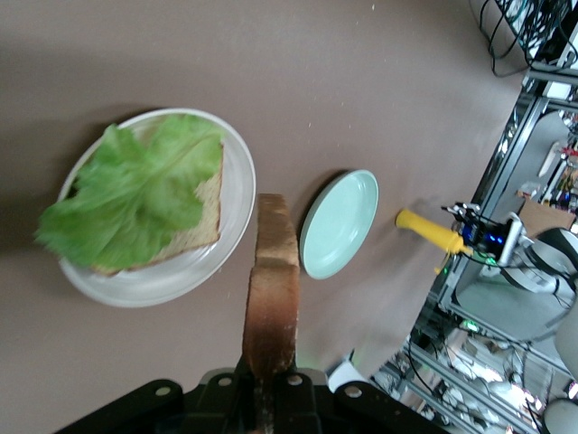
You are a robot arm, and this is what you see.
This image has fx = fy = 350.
<question>When the lettuce is moved to the blue plate @ [341, 212], does it go right or left in the photo?</question>
<answer>right</answer>
<question>In terms of distance from the camera, is the blue plate @ [341, 212] closer or farther than the lettuce?</question>
<answer>farther</answer>
